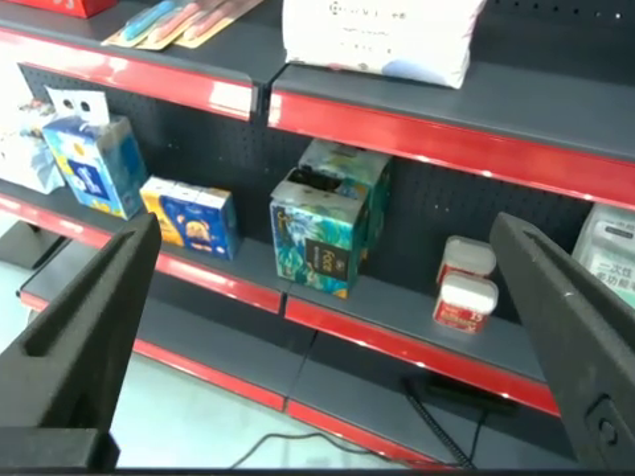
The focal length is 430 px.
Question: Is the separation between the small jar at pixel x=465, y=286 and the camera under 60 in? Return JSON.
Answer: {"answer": true}

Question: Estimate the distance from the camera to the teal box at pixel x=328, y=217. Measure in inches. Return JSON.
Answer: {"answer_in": 24.1}

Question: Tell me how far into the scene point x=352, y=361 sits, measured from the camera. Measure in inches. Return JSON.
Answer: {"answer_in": 40.4}

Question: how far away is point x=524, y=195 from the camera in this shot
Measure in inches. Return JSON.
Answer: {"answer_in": 29.3}

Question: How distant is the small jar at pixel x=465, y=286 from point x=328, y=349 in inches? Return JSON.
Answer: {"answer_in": 18.0}

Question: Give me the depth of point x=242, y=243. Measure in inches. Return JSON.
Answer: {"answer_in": 31.5}

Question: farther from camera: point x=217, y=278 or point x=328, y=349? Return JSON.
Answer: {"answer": "point x=328, y=349"}

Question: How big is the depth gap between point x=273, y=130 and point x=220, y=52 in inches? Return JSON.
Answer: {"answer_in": 12.3}

